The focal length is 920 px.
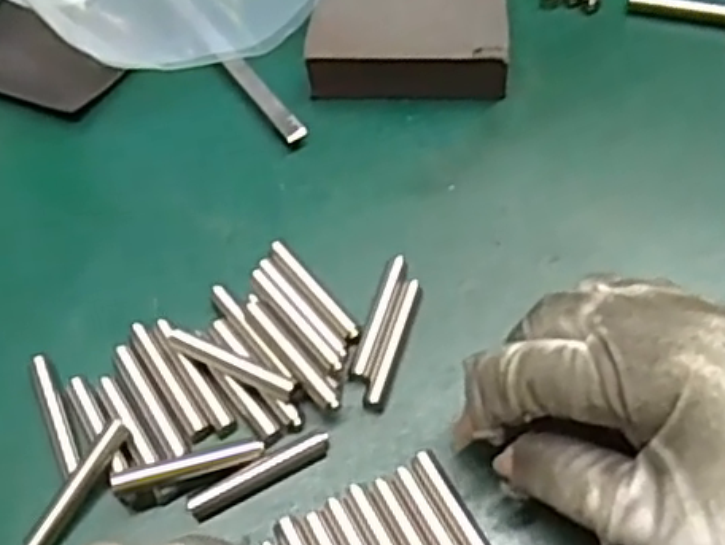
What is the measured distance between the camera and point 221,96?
15.18 inches

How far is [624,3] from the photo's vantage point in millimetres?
398

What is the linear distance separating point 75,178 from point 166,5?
90 millimetres

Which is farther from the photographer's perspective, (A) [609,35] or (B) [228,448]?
(A) [609,35]

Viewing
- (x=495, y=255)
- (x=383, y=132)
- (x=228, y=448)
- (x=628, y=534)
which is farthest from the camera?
(x=383, y=132)

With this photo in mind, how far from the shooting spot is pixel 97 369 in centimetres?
32.1

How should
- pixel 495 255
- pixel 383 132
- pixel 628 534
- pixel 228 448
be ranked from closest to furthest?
pixel 628 534 → pixel 228 448 → pixel 495 255 → pixel 383 132

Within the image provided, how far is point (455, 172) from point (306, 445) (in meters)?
0.124

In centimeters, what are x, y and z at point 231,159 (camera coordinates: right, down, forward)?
(-5.3, -4.6, 37.2)

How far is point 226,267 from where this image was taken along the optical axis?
1.115 feet

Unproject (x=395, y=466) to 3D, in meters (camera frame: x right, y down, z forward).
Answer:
(0.010, 0.062, 0.299)

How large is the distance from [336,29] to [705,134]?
0.506 feet

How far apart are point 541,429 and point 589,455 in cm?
1.6

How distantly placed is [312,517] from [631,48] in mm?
237

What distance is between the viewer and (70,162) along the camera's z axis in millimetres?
384

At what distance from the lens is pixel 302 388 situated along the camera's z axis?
30.7cm

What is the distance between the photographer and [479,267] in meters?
0.336

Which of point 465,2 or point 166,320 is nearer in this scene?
point 166,320

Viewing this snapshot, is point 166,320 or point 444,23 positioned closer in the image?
point 166,320

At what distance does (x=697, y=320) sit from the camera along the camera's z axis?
9.90 inches

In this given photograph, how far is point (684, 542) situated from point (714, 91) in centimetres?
20.7

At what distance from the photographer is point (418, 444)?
0.303 m

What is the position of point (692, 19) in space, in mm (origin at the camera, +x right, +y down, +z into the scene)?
(143, -110, 392)
